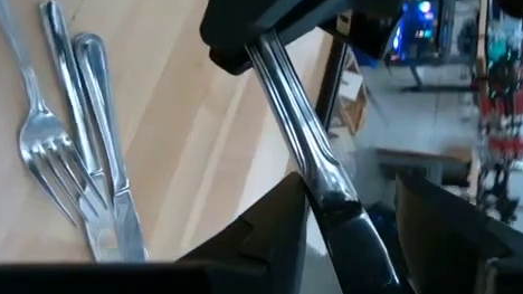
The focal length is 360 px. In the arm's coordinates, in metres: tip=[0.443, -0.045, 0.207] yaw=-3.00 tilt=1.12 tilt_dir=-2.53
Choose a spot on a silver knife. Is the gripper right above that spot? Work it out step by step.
Silver knife: at (89, 50)
Going straight down, the gripper lands at: (17, 165)
Offset right in the image ~ 0.034 m
Offset up in the image ~ 0.075 m
Image right, in the arm's axes = (cos(yaw), sin(yaw)) = (cos(-3.00), sin(-3.00)) = (-0.990, -0.141)
Image up, in the arm's axes = (-sin(yaw), cos(yaw)) = (0.141, -0.990)
Move = offset right * image right + offset up * image up = 0.034 * (-0.990, -0.141) + 0.075 * (0.141, -0.990) = (-0.023, -0.079) m
Goal = tip + move = (0.443, -0.045) + (-0.023, -0.079) = (0.420, -0.124) m
Distance to move = sqrt((-0.023)**2 + (-0.079)**2) = 0.082 m
Lined up (within 0.02 m)? 0.082 >= 0.02, so no
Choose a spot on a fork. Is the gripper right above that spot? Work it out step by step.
Fork: at (53, 160)
Going straight down, the gripper lands at: (17, 165)
Offset right in the image ~ 0.018 m
Offset up in the image ~ 0.003 m
Image right, in the arm's axes = (cos(yaw), sin(yaw)) = (cos(-3.00), sin(-3.00)) = (-0.990, -0.141)
Image up, in the arm's axes = (-sin(yaw), cos(yaw)) = (0.141, -0.990)
Move = offset right * image right + offset up * image up = 0.018 * (-0.990, -0.141) + 0.003 * (0.141, -0.990) = (-0.017, -0.006) m
Goal = tip + move = (0.443, -0.045) + (-0.017, -0.006) = (0.426, -0.051) m
Distance to move = sqrt((-0.017)**2 + (-0.006)**2) = 0.018 m
Lined up (within 0.02 m)? 0.018 < 0.02, so yes
